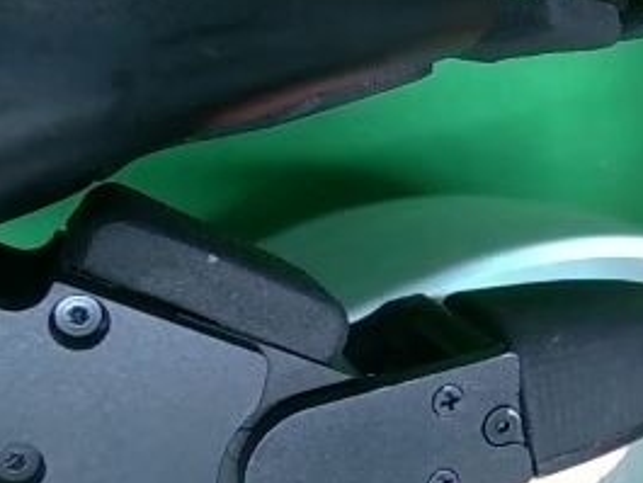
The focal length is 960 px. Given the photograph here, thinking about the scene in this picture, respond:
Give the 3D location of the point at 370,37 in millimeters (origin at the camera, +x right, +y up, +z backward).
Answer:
(5, 19, -90)

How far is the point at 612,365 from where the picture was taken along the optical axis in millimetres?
120

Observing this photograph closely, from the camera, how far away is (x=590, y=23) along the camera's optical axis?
0.140 metres

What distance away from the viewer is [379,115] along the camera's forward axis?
242 mm

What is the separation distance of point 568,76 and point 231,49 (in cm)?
19.0

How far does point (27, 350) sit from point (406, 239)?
9.2 cm

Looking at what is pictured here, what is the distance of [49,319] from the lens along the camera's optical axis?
96 millimetres

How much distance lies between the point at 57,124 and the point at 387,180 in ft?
0.581

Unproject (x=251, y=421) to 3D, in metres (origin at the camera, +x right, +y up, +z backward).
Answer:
(-0.007, -0.020, -0.107)

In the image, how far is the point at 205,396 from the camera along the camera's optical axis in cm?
10.3

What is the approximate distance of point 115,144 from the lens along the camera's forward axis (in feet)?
0.267

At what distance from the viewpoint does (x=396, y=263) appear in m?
0.165

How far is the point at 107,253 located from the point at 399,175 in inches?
6.24

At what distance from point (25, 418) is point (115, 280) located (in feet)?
0.051

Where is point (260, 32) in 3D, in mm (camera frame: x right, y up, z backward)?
(-5, 17, -83)

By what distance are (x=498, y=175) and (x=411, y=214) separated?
0.246 feet

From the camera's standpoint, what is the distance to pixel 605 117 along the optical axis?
26.4 centimetres

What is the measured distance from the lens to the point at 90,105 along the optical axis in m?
0.077
